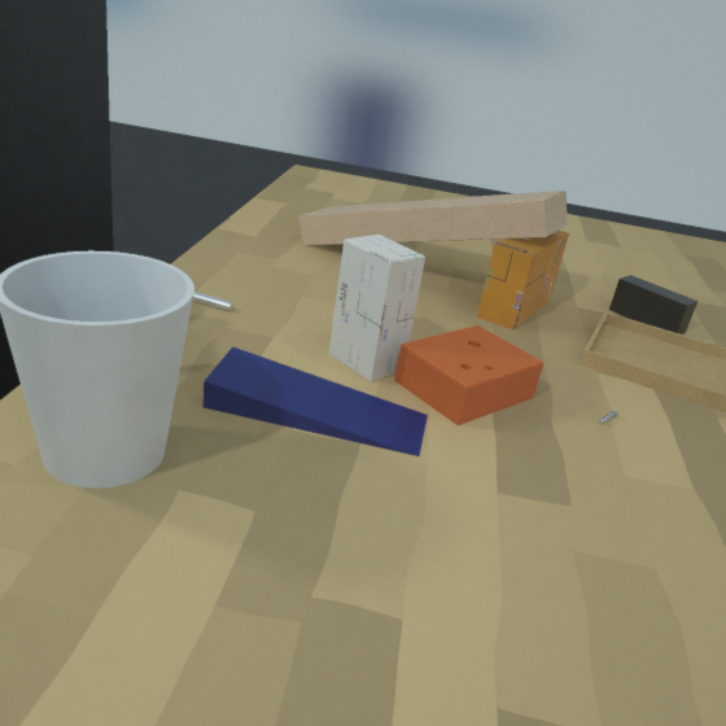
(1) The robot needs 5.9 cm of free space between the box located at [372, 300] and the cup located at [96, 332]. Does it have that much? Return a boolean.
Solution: True
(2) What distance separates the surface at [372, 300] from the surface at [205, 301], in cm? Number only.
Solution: 14.3
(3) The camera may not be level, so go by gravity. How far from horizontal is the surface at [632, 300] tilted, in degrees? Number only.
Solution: 90
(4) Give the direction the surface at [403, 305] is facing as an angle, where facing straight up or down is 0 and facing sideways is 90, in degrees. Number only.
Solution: 90
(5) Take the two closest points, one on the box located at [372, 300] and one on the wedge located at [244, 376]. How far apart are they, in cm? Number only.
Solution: 2.3
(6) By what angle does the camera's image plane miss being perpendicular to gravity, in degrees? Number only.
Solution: 62
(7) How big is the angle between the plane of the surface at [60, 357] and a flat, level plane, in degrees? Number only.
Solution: 82
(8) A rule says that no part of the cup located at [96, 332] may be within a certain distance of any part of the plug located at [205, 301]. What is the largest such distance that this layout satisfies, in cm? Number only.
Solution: 14.9
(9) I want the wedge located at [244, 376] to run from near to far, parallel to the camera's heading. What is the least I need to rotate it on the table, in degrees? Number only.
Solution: 84
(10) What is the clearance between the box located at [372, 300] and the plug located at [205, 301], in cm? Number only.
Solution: 8.6
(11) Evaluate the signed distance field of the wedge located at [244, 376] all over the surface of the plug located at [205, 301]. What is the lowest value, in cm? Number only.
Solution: 8.4
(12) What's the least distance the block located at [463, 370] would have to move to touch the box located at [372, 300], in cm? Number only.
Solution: 0.5
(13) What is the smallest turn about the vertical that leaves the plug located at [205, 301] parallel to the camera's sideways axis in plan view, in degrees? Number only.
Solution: 18
